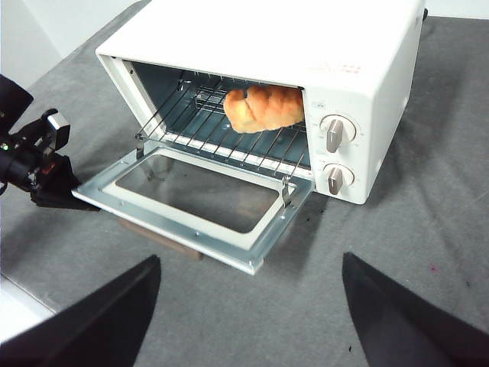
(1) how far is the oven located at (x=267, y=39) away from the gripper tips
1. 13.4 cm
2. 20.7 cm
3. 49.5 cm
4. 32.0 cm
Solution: 4
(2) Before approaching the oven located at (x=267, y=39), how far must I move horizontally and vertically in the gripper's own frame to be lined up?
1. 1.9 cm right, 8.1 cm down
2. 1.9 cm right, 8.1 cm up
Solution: 2
